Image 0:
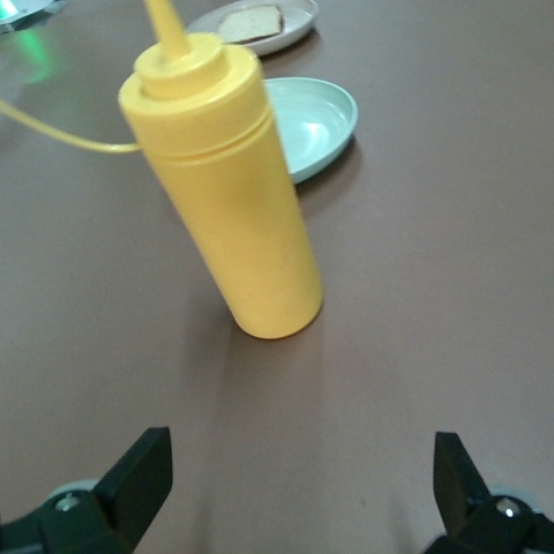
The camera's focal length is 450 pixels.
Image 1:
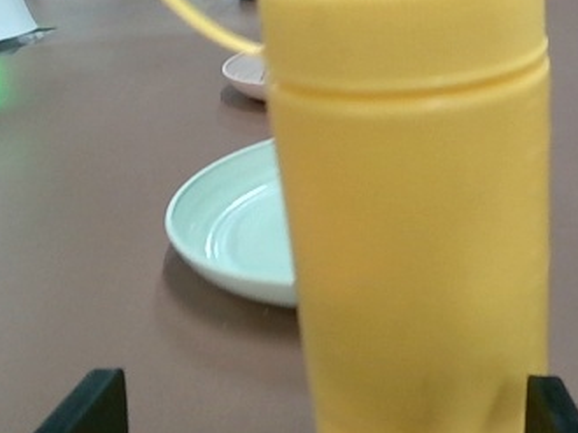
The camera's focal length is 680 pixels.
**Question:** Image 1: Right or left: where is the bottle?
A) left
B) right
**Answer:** B)

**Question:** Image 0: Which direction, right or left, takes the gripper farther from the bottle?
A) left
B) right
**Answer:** B)

